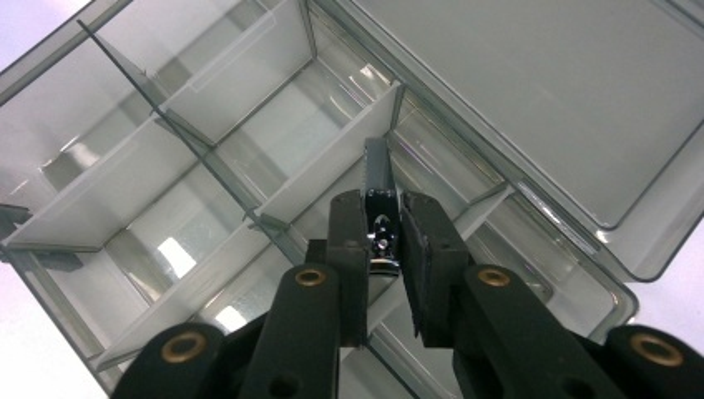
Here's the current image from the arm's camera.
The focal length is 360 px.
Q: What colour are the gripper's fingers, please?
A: The gripper's fingers are black.
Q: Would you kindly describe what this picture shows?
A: A black gripper holds a small shiny metal object that looks like a nail clipper above an open, clear plastic box divided into compartments.
Q: depth of the small metal nail clipper located at (379,218)
(in cm) Number only.
A: 9.5
Q: Estimate how far from the lens the spot at pixel (405,52) is. (in cm) Number only.
A: 15.9
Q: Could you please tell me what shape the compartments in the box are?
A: The compartments are rectangular.
Q: Is the camera more than 8 centimetres away from the spot at pixel (50,145)?
A: yes
